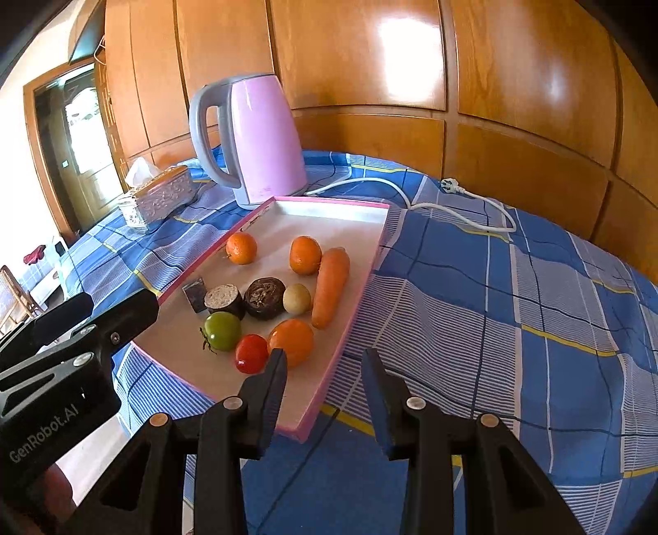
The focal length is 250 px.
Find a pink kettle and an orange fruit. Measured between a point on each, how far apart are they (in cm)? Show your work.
Pink kettle: at (261, 147), depth ≈ 34.5 cm
Orange fruit: at (293, 335), depth ≈ 17.6 cm
Difference in the image plane ≈ 26.3 cm
Depth difference = 34.5 - 17.6 = 16.9 cm
Straight-line distance = √(difference in the image plane² + depth difference²) = √(26.3² + 16.9²) = 31.3 cm
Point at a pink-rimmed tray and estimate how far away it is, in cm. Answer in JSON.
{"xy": [353, 225], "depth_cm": 33.0}
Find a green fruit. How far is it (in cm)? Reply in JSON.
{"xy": [222, 329], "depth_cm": 18.7}
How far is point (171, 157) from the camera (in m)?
0.762
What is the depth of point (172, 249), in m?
0.364
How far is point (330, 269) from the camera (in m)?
0.231
